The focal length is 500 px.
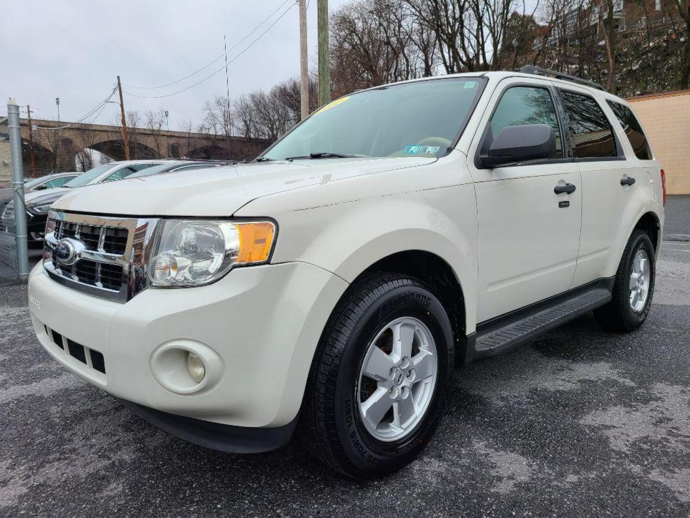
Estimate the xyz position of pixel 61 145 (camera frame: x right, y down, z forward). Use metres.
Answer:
(-27.40, -10.96, 48.66)

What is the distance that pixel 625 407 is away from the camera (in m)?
2.70

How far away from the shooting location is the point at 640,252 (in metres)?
3.94

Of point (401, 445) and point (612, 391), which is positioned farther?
point (612, 391)

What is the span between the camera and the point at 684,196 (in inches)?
708

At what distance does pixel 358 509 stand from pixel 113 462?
3.66 ft

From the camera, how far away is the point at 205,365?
5.28 ft

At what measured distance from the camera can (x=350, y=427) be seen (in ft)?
6.07

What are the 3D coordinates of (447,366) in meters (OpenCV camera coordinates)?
(0.45, 0.47, 2.23)

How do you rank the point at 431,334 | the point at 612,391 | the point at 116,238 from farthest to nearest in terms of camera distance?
1. the point at 612,391
2. the point at 431,334
3. the point at 116,238

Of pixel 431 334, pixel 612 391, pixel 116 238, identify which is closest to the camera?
pixel 116 238

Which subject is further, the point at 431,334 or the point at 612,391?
the point at 612,391

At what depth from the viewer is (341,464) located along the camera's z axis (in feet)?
6.11

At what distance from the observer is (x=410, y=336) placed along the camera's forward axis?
2082 millimetres

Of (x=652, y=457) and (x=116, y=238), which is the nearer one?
(x=116, y=238)

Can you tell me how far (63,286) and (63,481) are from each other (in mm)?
801

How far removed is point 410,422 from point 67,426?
175 cm

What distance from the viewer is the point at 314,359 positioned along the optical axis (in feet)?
5.84

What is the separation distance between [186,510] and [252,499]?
0.80 feet

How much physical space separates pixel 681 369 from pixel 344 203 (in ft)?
8.92

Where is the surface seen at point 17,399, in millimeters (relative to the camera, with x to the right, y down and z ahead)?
(-1871, 803, 2875)

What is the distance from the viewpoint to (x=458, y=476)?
207 centimetres

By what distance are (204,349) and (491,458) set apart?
137 centimetres
